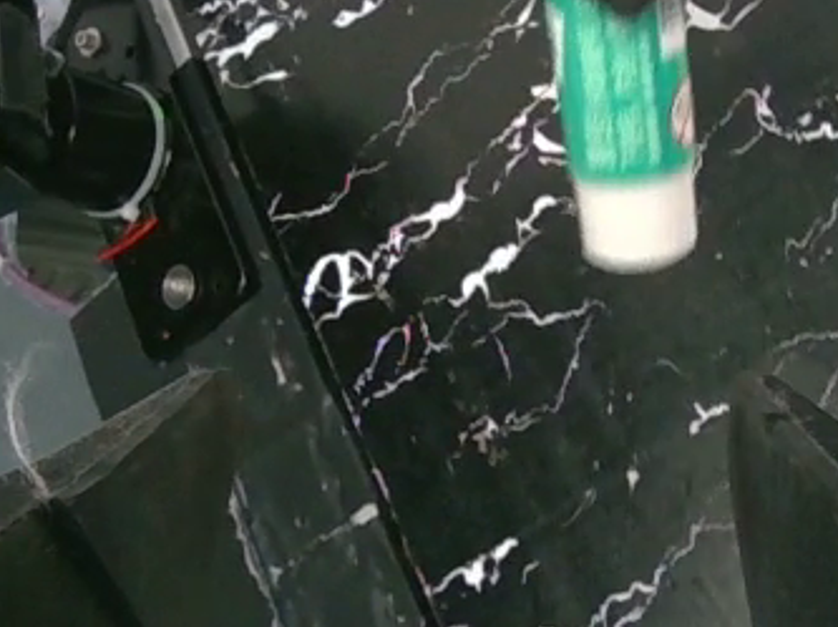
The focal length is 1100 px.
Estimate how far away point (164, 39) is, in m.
0.53
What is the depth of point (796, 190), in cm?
36.6
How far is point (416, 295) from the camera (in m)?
0.44
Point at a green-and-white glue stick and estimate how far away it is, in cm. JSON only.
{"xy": [622, 91], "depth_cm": 14.8}
